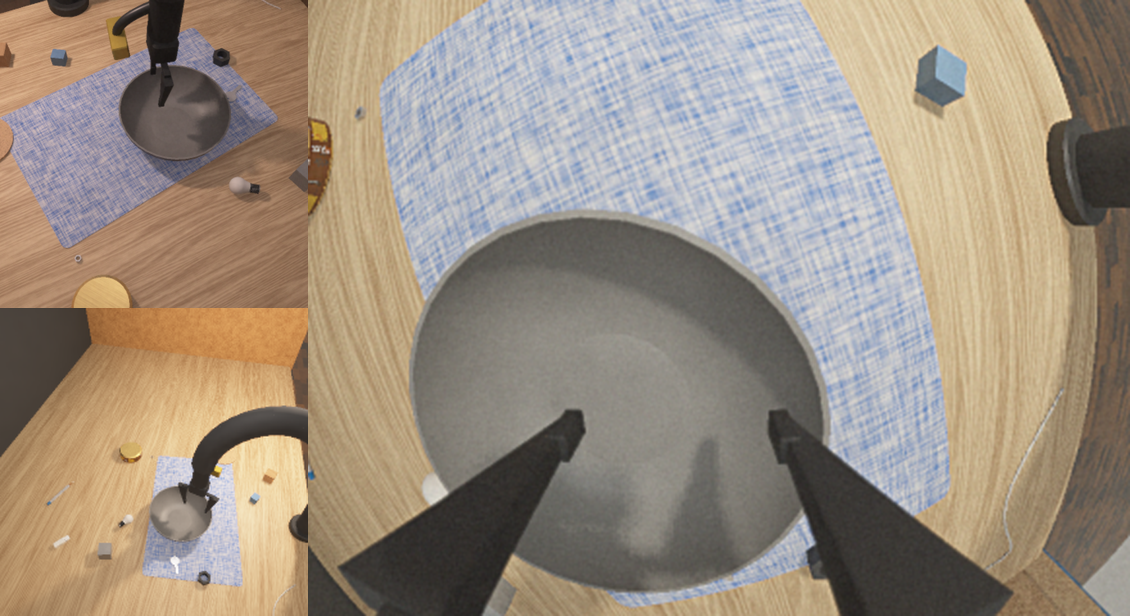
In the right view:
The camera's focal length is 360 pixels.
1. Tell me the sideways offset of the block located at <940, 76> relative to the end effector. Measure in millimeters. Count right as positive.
143
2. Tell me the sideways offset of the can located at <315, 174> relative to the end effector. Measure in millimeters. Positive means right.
-283
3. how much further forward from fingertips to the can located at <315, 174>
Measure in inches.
2.2
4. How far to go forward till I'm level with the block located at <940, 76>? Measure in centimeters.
5.4
